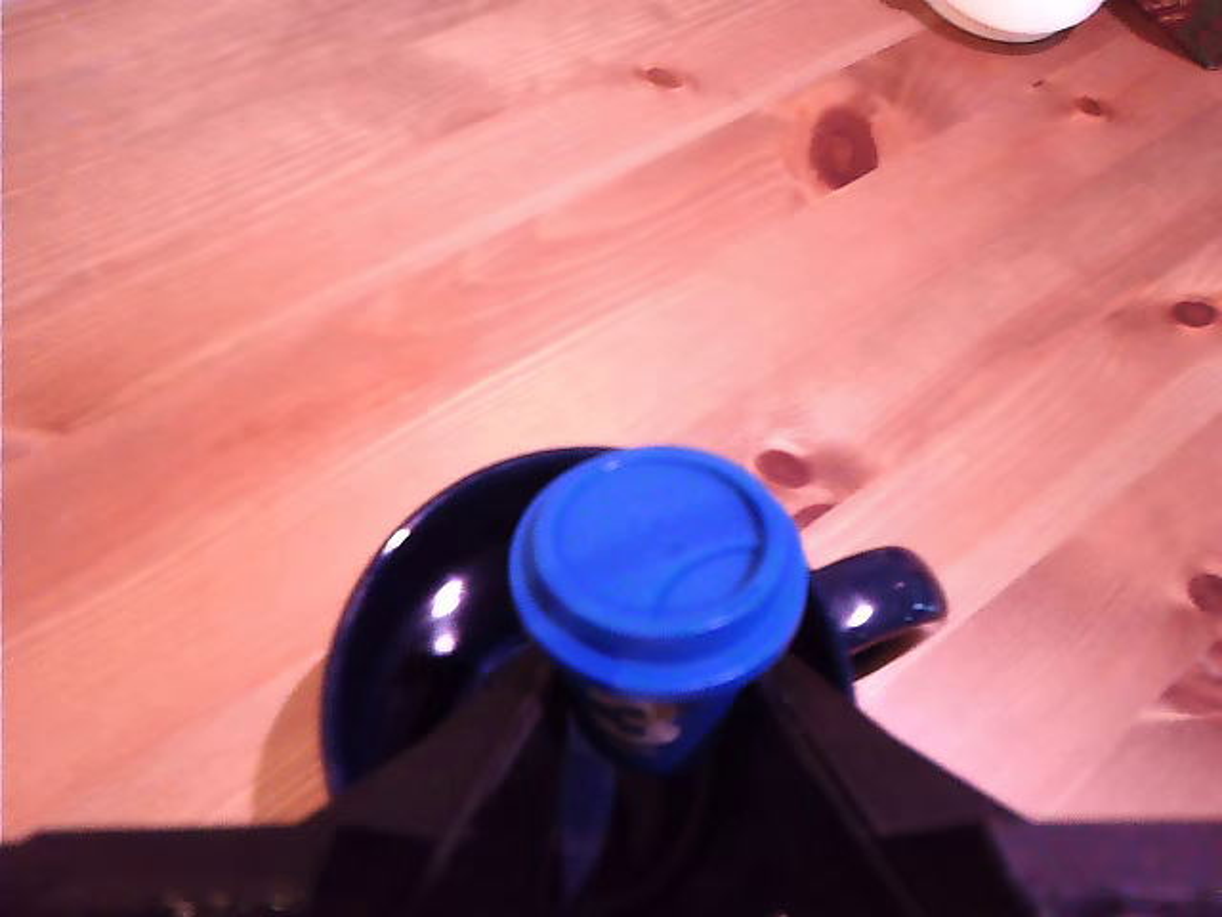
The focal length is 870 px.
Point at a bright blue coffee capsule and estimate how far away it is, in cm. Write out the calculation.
Position in the image: (655, 572)
Edge pixels: (582, 465), (738, 689)
Span in pixels = √((738 - 582)² + (689 - 465)²) = 273 px
Physical span ≈ 3.1 cm
Depth = focal length · physical span / span in pixels = 870 · 3.1 / 273 = 9.9 cm
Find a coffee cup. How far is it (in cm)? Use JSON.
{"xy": [409, 633], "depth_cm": 14.9}
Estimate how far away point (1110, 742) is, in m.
0.227
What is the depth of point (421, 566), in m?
0.143
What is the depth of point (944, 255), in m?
0.300
